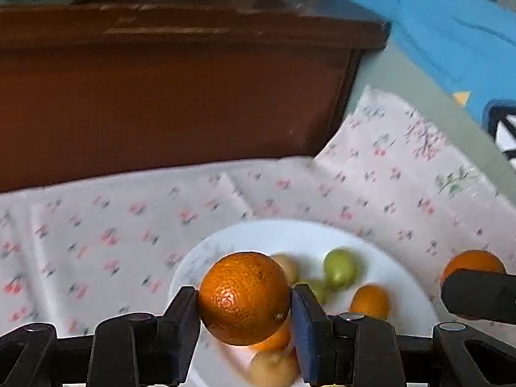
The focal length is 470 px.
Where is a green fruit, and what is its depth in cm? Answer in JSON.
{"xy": [339, 264], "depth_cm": 35.3}
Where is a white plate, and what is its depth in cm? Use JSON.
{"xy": [218, 365], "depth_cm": 27.6}
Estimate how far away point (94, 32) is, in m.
0.316
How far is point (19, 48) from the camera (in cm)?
30.7
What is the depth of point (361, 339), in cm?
9.5
